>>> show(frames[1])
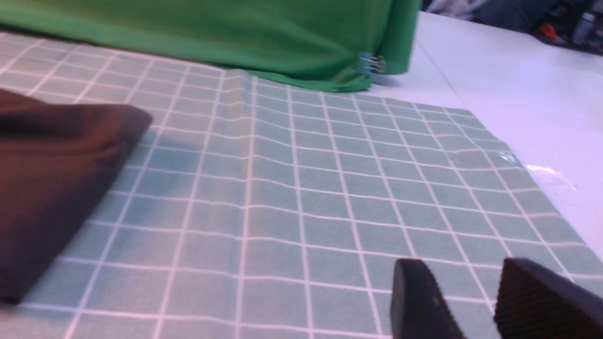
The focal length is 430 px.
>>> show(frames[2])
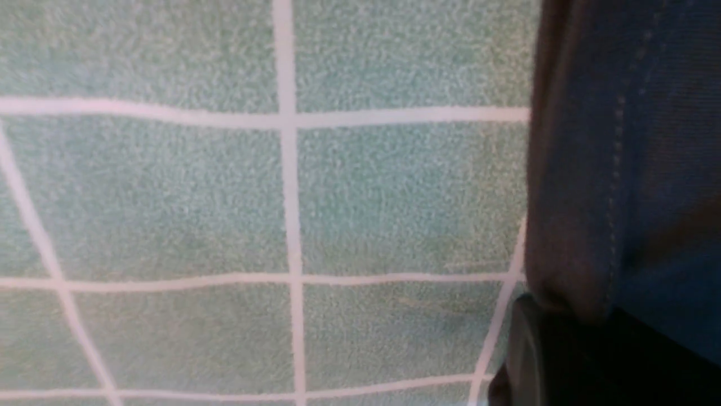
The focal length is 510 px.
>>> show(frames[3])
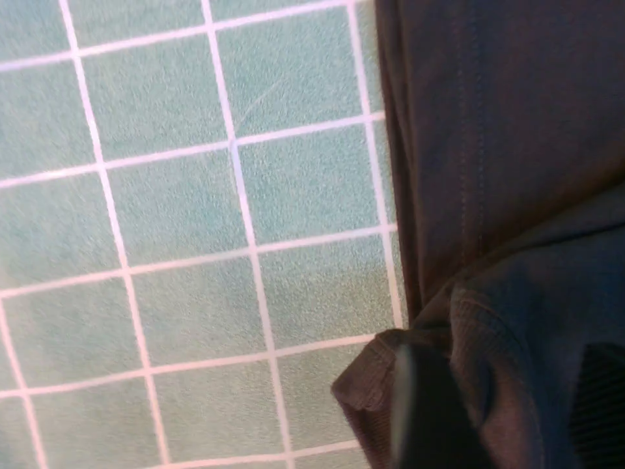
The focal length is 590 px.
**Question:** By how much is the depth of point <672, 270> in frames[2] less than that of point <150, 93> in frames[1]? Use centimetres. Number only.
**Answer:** 41.9

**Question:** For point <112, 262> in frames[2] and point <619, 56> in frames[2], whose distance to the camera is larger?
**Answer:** point <112, 262> in frames[2]

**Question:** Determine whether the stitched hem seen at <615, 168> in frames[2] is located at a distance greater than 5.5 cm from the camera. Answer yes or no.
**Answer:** Yes

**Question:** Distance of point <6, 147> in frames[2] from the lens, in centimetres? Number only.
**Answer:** 8.5

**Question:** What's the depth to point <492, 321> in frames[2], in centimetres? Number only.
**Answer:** 12.2

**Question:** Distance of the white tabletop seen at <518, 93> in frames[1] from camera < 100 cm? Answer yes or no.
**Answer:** Yes

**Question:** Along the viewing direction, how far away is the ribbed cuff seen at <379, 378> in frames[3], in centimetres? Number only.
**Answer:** 17.3

